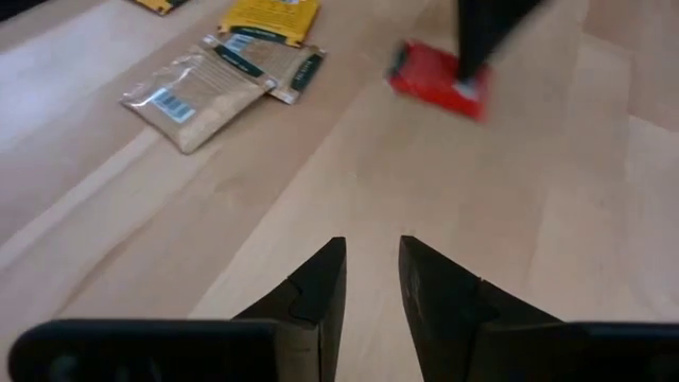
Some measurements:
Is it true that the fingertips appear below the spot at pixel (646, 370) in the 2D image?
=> no
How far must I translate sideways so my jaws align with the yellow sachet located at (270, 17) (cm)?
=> 6.7 cm left
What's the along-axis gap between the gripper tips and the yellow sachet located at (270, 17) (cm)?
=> roughly 19.7 cm
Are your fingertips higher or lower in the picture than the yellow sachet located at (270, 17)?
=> lower
